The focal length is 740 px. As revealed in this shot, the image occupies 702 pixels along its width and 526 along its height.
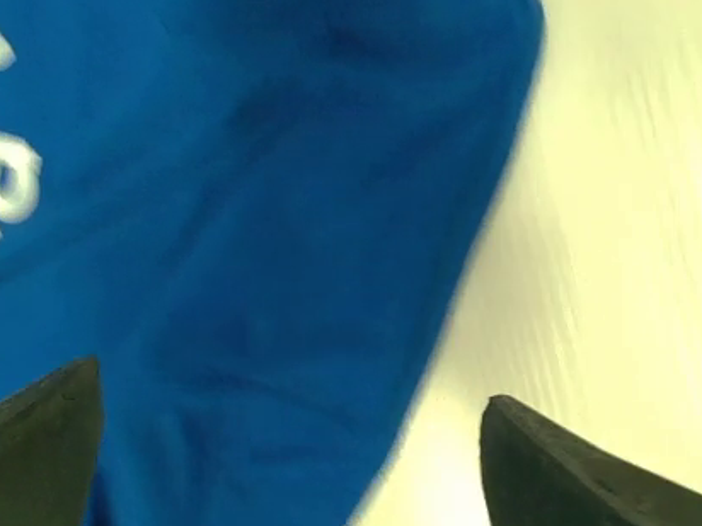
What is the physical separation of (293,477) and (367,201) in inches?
3.74

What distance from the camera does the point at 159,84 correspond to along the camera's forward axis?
0.242m

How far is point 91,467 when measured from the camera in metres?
0.140

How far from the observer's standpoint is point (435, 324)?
22.7 centimetres

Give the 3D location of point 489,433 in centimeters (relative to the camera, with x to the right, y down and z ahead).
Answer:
(2.7, 3.3, 14.2)

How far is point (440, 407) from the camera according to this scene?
9.16 inches

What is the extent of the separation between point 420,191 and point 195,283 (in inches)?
3.17

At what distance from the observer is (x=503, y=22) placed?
0.211 meters

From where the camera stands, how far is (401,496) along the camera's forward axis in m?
0.239

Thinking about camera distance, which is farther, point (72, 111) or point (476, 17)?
point (72, 111)

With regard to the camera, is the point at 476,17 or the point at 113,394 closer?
the point at 476,17

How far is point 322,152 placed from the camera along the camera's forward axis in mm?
228

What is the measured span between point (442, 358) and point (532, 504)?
0.115m

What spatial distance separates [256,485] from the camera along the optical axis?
0.808ft

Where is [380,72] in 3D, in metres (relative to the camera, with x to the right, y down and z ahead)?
(0.008, -0.055, 0.222)

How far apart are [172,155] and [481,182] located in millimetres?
99

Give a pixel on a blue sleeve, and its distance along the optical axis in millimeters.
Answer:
[253, 169], 235 millimeters
